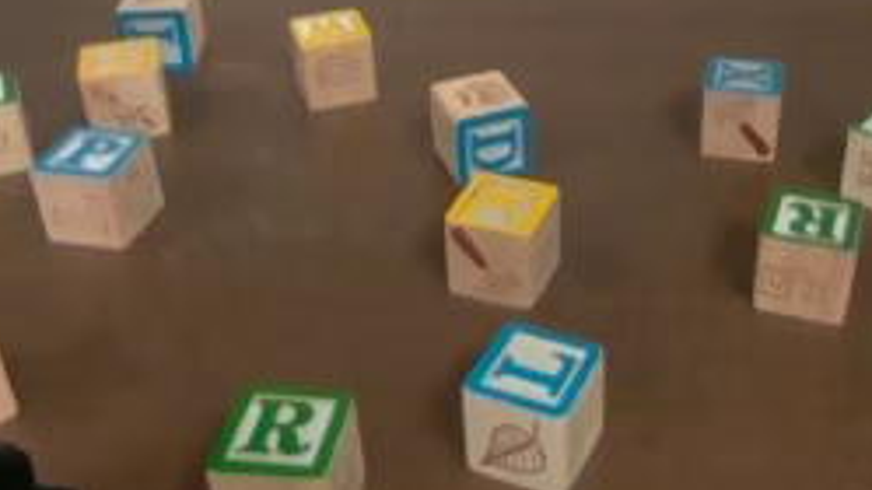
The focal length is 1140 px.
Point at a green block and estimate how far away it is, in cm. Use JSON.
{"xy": [281, 432], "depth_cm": 28.7}
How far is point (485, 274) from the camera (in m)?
0.387
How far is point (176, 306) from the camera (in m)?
0.388
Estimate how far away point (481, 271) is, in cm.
38.7
